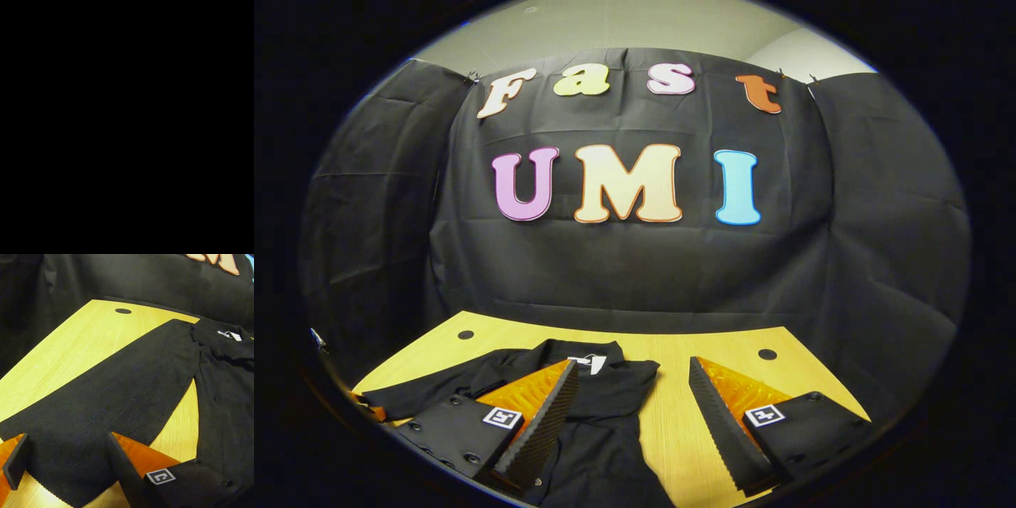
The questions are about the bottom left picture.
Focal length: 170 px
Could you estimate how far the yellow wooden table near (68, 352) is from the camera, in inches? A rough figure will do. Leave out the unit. 10
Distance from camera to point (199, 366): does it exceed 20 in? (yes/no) No
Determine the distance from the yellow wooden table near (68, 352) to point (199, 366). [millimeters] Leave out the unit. 234
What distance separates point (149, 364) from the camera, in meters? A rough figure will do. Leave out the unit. 0.25
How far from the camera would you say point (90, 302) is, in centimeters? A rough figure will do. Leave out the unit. 51
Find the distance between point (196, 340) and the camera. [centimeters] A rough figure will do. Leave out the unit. 35
